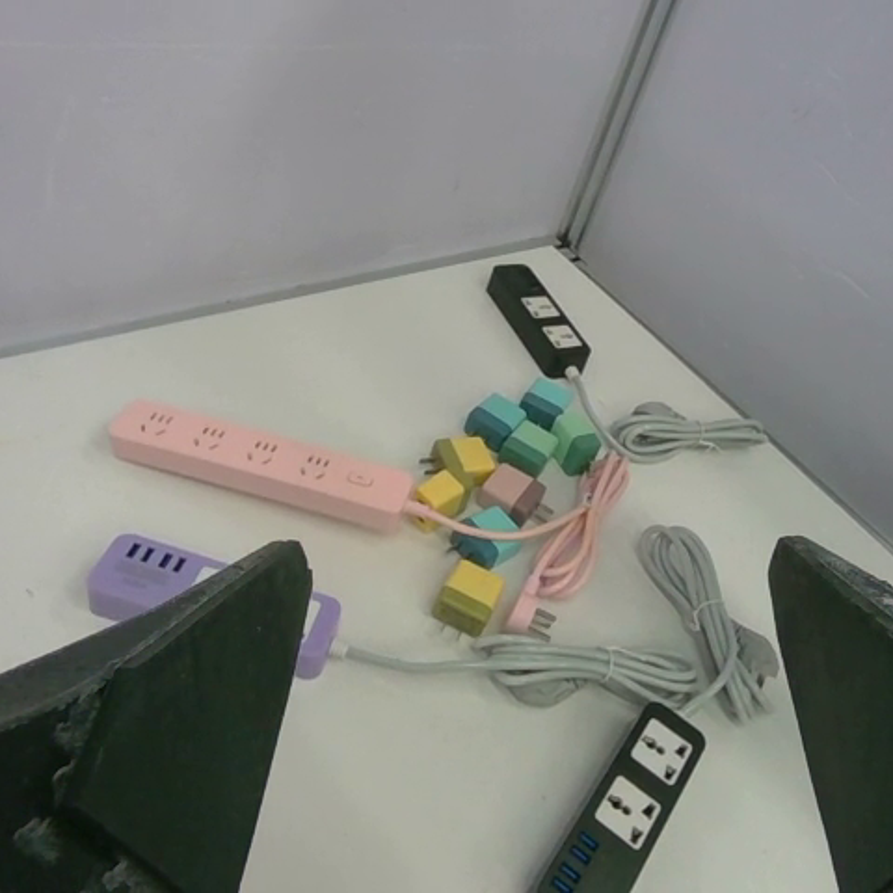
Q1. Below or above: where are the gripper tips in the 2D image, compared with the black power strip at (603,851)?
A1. above

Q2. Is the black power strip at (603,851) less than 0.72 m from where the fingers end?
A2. yes

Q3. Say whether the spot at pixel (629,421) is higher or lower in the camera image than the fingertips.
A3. higher

